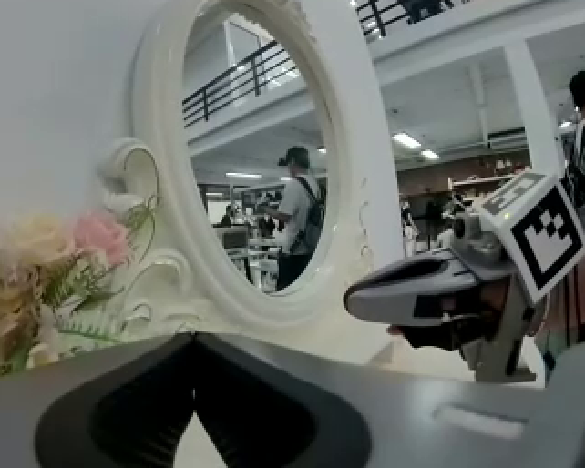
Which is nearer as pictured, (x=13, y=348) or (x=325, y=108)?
(x=13, y=348)

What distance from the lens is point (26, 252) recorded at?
99mm

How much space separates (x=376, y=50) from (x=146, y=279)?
3.479m

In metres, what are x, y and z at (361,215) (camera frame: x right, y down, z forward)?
(0.176, -0.044, 0.726)

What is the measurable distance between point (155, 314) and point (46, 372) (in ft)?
0.797

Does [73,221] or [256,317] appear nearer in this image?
[73,221]

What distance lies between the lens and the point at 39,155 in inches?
7.58

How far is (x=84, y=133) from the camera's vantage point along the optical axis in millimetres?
232

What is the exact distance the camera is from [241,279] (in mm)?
372

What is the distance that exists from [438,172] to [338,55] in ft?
20.969

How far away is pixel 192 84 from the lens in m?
0.344

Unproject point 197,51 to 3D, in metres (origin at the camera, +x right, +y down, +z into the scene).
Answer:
(-0.131, -0.285, 0.355)

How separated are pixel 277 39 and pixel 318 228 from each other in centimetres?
43.9

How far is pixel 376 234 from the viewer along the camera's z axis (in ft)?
2.714

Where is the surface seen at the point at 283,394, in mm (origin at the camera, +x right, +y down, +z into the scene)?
(0, 43, 71)

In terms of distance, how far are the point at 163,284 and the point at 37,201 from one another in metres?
0.166

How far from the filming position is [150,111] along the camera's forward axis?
0.868ft

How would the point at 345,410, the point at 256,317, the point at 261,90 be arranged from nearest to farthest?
the point at 345,410
the point at 256,317
the point at 261,90

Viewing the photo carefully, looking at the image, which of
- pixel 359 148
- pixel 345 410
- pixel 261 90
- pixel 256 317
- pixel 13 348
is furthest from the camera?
pixel 359 148

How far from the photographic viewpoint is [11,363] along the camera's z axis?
0.096 m

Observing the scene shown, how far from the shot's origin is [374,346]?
512 millimetres

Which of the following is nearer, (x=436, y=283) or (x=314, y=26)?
(x=436, y=283)

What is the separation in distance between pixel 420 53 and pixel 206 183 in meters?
3.211
